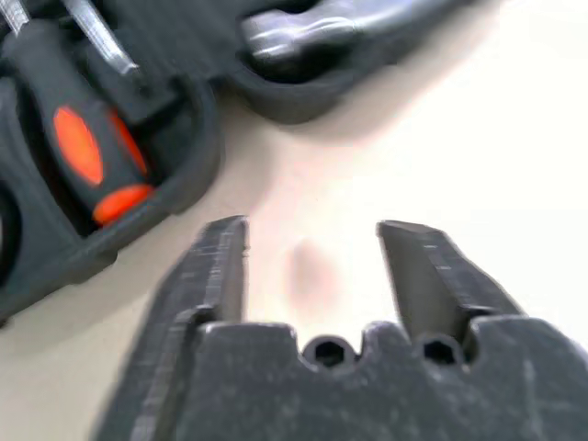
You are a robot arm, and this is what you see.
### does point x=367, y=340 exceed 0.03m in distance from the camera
yep

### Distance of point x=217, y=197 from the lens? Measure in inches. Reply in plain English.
In camera coordinates, point x=217, y=197 has a depth of 5.7in.

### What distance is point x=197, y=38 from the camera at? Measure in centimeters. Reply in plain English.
The camera is separated from point x=197, y=38 by 13.8cm.

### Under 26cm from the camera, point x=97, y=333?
yep

